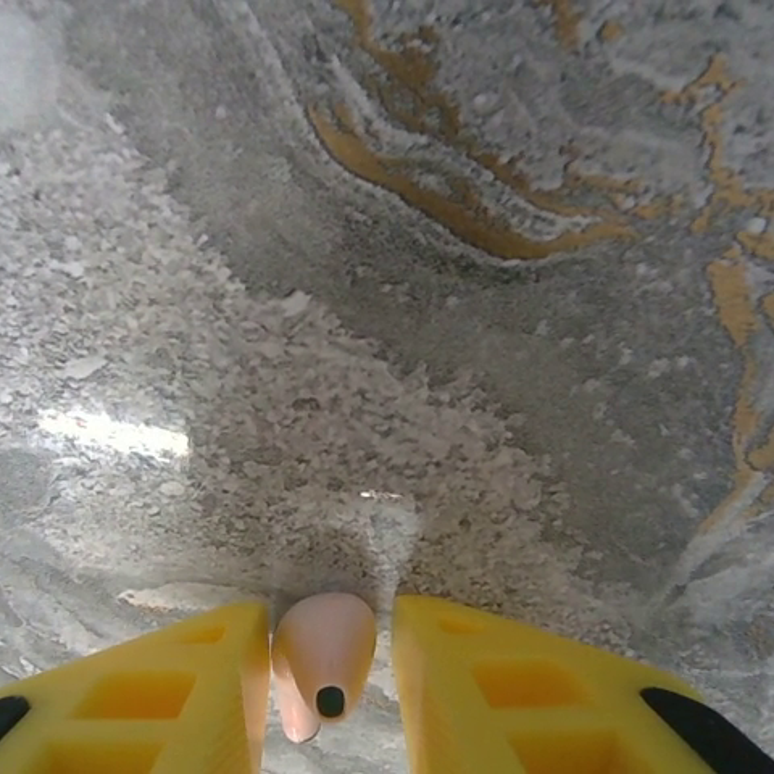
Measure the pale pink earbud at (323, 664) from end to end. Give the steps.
True size ≈ 1.6 cm
Opposite edges: (323, 594), (323, 721)
Size in pixels = 721 - 594 = 127 px
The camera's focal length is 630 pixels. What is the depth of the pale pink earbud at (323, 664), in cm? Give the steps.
Depth = focal length × true size / size in pixels = 630 × 1.6 / 127 = 7.9 cm
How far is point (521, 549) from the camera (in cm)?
8.4
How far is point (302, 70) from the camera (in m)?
0.063
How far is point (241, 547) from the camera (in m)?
0.091
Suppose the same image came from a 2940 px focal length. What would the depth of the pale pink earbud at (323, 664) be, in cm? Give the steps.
Depth = focal length × true size / size in pixels = 2940 × 1.6 / 127 = 37.0 cm
